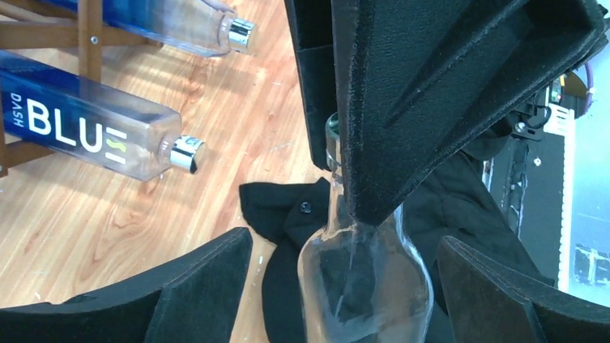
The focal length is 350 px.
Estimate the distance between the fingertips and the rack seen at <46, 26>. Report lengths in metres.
0.353 m
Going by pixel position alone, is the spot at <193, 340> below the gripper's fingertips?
Yep
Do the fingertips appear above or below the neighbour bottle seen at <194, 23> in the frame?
Below
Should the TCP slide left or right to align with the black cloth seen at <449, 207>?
Right
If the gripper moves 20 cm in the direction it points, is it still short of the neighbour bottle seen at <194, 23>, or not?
Yep
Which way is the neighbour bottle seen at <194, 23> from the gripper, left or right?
Left
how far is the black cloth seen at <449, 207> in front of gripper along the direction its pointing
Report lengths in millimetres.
159 mm
